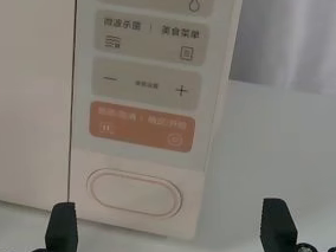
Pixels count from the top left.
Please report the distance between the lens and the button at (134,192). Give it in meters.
The button at (134,192) is at a depth of 0.280 meters.

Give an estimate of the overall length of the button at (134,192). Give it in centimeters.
The object referred to as the button at (134,192) is roughly 5.8 centimeters long.

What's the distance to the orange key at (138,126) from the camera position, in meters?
The camera sees the orange key at (138,126) at a depth of 0.262 meters.

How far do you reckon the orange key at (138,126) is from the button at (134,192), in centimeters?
Taking depth into account, the orange key at (138,126) and the button at (134,192) are 4.6 centimeters apart.

